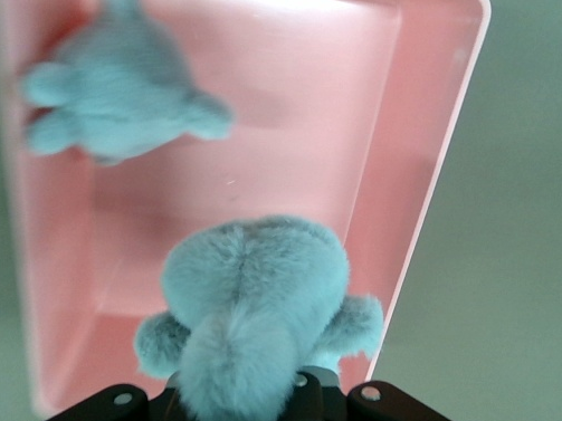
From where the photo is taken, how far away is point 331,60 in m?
0.311

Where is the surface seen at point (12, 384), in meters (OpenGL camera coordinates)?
(-0.265, -0.172, -0.436)

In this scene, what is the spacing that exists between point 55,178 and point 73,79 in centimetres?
8.0

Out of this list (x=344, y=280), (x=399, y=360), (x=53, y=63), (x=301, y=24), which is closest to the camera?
(x=344, y=280)

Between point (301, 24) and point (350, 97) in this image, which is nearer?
point (301, 24)

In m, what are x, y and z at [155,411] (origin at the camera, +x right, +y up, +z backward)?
(-0.032, -0.052, -0.114)

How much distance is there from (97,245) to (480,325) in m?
0.386

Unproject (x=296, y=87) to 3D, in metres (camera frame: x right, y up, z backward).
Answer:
(0.012, 0.092, -0.319)

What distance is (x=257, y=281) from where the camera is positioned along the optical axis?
0.447ft

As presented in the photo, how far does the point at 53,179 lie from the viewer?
0.915 ft

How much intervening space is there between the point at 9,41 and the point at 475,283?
16.60 inches

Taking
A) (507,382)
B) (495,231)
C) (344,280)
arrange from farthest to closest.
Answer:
(507,382)
(495,231)
(344,280)

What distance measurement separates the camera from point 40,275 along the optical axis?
282mm

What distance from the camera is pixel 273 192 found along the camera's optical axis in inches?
14.15

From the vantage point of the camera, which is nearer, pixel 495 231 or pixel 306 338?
pixel 306 338

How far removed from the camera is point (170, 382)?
0.129m

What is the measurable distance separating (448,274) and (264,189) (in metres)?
0.203

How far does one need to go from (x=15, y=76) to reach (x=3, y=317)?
0.271 metres

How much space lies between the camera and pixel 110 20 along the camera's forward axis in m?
0.240

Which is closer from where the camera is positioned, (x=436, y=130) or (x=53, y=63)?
(x=53, y=63)

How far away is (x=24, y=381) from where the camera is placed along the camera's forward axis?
43.5cm

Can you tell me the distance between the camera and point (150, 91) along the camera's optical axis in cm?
24.8
